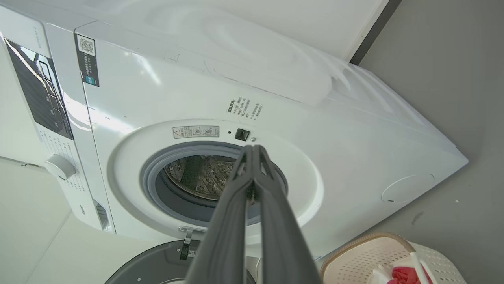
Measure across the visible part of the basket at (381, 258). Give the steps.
Actual size: about 25.1 cm
Endpoints: (328, 258), (447, 258)
Apparent size = 447 - 328 = 119 px
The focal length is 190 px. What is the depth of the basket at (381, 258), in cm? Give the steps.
Depth = focal length * actual size / apparent size = 190 * 25.1 / 119 = 40.1 cm
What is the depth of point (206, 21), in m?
0.446
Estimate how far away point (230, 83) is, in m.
0.266
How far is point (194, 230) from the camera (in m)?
0.594
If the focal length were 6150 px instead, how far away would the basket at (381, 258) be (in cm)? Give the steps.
Depth = focal length * actual size / apparent size = 6150 * 25.1 / 119 = 1297.2 cm
